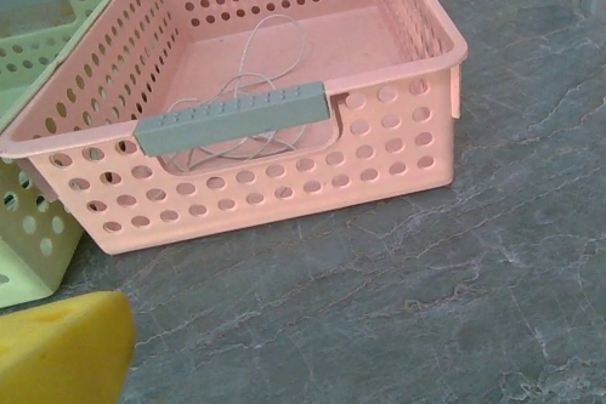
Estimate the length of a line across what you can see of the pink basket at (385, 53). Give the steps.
Actual size ≈ 20.5 cm
Opposite edges: (3, 134), (461, 38)
Apparent size = √((461 − 3)² + (134 − 38)²) = 468 px
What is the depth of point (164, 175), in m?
0.214
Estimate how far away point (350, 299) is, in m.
0.212
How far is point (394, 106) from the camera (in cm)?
20.9
